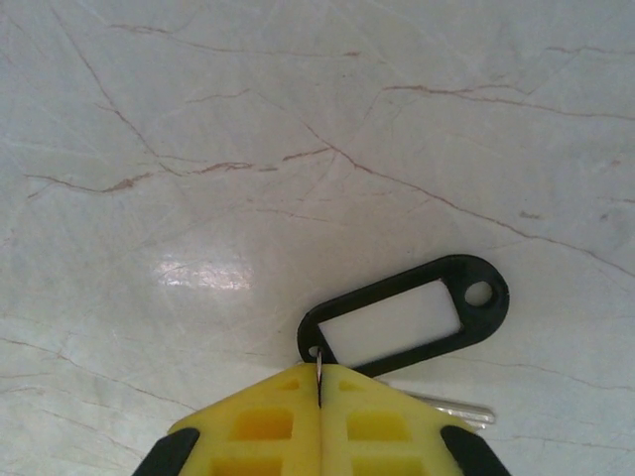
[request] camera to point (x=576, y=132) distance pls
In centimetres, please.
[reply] 7.2 cm
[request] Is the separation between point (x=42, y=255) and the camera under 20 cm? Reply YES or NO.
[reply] YES
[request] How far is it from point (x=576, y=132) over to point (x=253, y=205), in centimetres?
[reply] 6.5 cm
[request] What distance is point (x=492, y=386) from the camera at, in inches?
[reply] 3.8 in
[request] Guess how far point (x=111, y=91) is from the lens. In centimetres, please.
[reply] 7.8 cm
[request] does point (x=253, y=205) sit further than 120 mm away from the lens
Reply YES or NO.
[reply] NO
